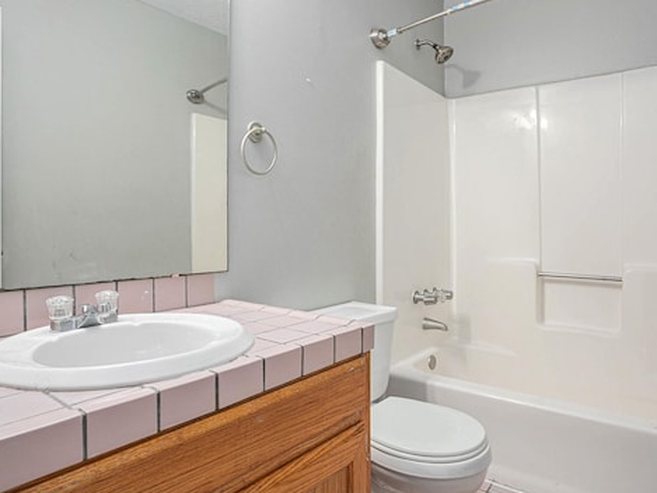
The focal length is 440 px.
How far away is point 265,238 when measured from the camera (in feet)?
4.85

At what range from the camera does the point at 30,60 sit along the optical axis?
3.08 ft

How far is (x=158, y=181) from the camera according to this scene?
1183 mm

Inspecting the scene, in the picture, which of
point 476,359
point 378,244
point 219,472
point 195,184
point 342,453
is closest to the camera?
point 219,472

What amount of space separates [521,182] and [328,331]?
1.86 metres

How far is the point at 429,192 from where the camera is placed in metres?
2.38

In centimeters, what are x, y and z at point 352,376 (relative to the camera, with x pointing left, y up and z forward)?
(-5, -27, 93)

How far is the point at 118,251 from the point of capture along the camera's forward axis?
3.61 feet

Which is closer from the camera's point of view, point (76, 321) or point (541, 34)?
point (76, 321)

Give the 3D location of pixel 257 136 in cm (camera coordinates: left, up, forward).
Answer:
(23, 35, 142)

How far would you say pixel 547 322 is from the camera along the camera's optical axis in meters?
2.32

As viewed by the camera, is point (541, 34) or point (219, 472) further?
point (541, 34)

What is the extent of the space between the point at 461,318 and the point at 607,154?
1143mm

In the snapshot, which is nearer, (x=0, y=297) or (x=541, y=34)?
(x=0, y=297)

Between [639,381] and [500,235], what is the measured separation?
0.93 m

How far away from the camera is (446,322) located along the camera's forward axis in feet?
8.38

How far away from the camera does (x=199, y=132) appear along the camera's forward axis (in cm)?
126

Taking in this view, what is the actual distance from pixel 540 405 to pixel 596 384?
2.40 feet

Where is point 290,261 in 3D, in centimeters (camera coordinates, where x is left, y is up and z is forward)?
(13, -5, 158)

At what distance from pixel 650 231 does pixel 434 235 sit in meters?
1.01

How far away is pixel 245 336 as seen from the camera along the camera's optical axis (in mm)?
835

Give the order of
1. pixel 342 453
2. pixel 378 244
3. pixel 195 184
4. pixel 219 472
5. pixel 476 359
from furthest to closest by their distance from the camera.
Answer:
pixel 476 359
pixel 378 244
pixel 195 184
pixel 342 453
pixel 219 472

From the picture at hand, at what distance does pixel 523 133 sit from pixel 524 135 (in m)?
0.01
